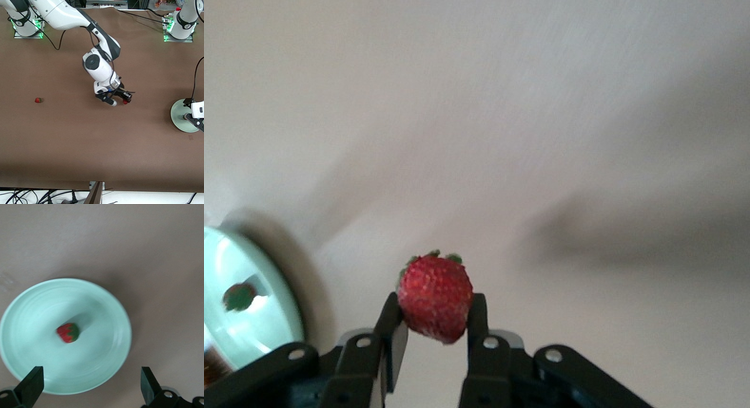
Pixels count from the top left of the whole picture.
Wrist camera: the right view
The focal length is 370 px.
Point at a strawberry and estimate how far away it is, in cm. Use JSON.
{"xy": [434, 298], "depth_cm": 13.5}
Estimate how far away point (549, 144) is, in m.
0.20
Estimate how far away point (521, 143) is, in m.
0.21
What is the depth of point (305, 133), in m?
0.30
